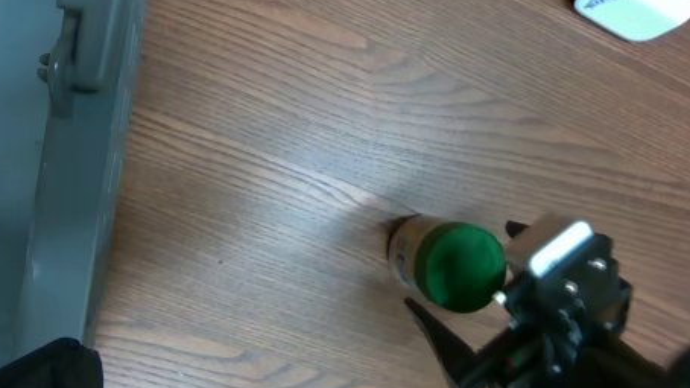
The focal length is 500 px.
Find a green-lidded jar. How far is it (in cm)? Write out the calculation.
Pixel: (446, 256)
Opposite edges: (438, 305), (454, 223)
Size in the image = sqrt((454 - 438)**2 + (305 - 223)**2) = 84 px
Real size ~ 6.2 cm
Depth = focal length * real size / size in the image = 500 * 6.2 / 84 = 36.9 cm
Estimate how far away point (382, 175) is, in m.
0.43
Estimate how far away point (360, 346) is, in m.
0.44
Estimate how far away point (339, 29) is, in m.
0.42
